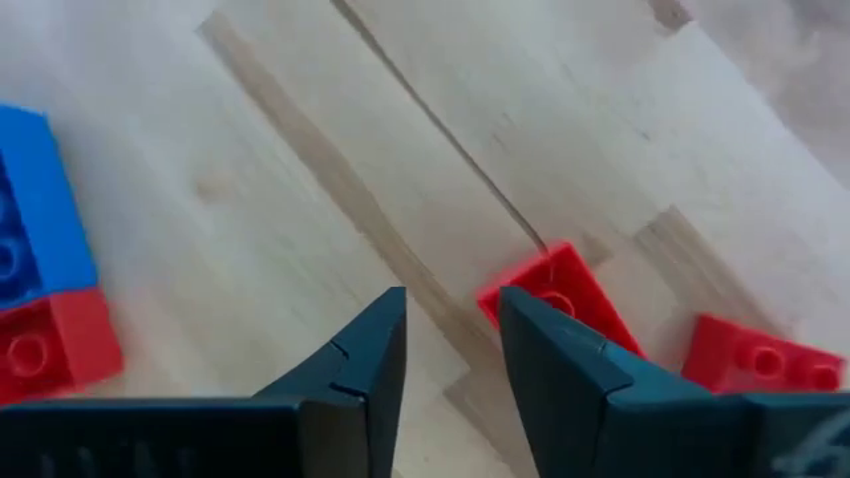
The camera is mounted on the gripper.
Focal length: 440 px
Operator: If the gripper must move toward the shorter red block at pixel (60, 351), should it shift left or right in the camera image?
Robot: left
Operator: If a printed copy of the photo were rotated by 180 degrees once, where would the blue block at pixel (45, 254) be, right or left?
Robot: right
